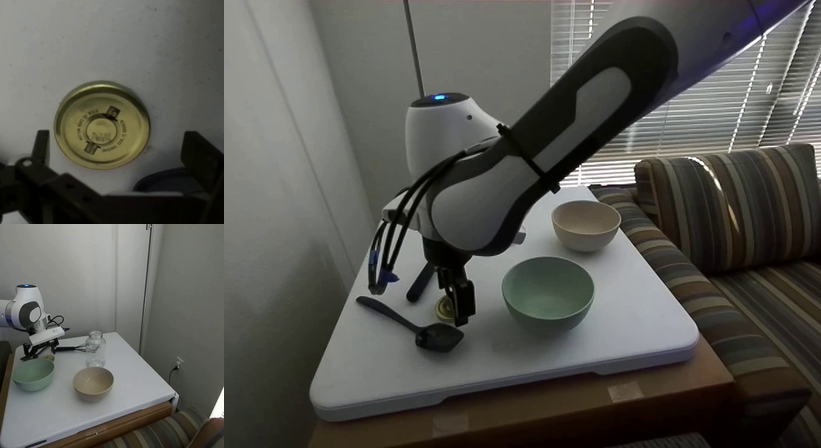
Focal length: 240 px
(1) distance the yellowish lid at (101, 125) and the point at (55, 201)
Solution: 9 centimeters
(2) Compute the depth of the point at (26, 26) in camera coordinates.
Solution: 15 centimeters
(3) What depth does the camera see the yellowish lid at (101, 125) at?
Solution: 17 centimeters
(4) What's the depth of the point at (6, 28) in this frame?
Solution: 15 centimeters
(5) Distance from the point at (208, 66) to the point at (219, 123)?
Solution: 4 centimeters
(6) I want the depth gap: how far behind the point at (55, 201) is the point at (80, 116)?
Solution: 8 centimeters
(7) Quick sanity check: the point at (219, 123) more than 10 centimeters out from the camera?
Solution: Yes
